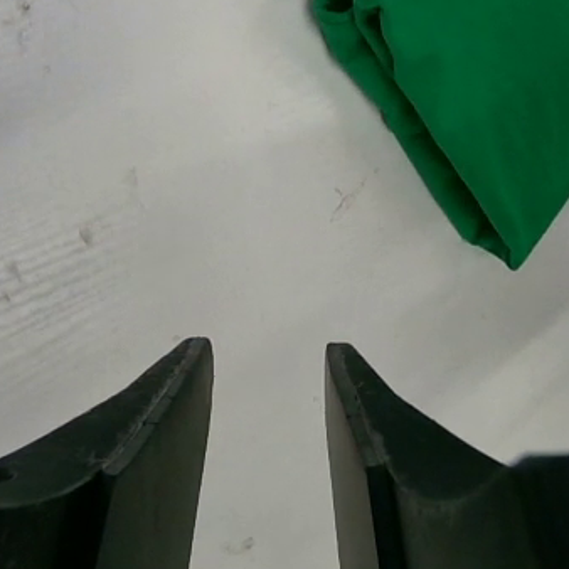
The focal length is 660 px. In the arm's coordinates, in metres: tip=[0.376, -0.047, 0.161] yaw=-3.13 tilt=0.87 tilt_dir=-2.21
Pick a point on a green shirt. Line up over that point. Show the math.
Green shirt: pixel (527, 34)
Going straight down, the gripper lands at: (75, 257)
Offset right in the image ≈ 0.221 m
Offset up in the image ≈ 0.096 m
Image right, in the arm's axes = (cos(yaw), sin(yaw)) = (cos(-3.13), sin(-3.13)) = (-1.000, -0.012)
Image up, in the arm's axes = (-sin(yaw), cos(yaw)) = (0.012, -1.000)
Move = offset right × image right + offset up × image up = 0.221 × (-1.000, -0.012) + 0.096 × (0.012, -1.000) = (-0.220, -0.099) m
Goal = tip + move = (0.376, -0.047) + (-0.220, -0.099) = (0.156, -0.146) m
Distance to move = √((-0.220)² + (-0.099)²) = 0.241 m
Already lined up (within 0.02 m)? 0.241 ≥ 0.02, so no
